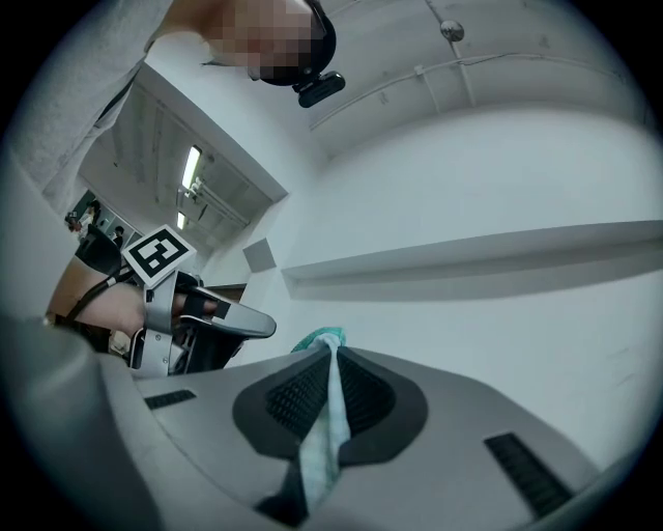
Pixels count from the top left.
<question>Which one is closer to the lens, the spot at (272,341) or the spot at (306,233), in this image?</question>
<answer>spot at (272,341)</answer>
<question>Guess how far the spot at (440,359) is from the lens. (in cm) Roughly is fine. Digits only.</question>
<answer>42</answer>
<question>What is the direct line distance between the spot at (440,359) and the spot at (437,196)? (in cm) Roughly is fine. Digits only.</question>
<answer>63</answer>
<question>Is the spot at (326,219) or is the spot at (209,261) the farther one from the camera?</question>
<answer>spot at (209,261)</answer>
